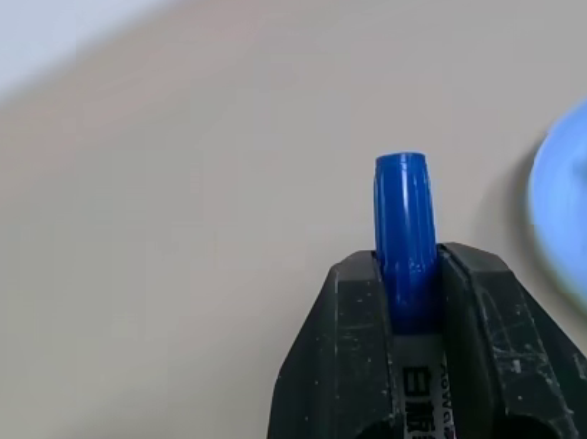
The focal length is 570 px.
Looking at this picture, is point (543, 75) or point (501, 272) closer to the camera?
point (501, 272)

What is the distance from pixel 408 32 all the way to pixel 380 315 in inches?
17.82

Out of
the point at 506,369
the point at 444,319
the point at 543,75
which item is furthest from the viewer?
the point at 543,75

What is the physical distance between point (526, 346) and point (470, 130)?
318 mm

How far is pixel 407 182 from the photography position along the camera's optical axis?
9.8 centimetres

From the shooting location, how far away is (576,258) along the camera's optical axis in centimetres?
25.9

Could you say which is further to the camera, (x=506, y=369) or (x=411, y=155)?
(x=411, y=155)

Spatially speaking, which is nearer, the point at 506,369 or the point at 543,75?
the point at 506,369

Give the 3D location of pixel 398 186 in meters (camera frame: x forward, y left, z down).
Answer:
(0.098, -0.019, -0.006)

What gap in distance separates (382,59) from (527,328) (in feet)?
1.38

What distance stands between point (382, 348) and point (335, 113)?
0.37 m

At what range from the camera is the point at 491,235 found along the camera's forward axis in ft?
0.98

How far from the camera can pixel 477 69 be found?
0.41 metres

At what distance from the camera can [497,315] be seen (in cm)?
7.1

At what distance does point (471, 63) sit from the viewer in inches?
16.56

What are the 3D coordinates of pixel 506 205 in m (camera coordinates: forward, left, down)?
(0.310, -0.120, -0.008)

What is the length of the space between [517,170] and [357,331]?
286 mm

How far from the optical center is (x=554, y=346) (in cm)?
6.6

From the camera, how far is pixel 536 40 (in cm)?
41.8

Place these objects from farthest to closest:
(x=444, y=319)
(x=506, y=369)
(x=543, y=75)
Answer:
(x=543, y=75), (x=444, y=319), (x=506, y=369)

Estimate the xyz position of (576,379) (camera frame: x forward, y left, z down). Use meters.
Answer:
(0.062, -0.032, 0.019)

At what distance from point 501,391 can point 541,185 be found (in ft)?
0.83

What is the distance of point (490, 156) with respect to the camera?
34.0 centimetres
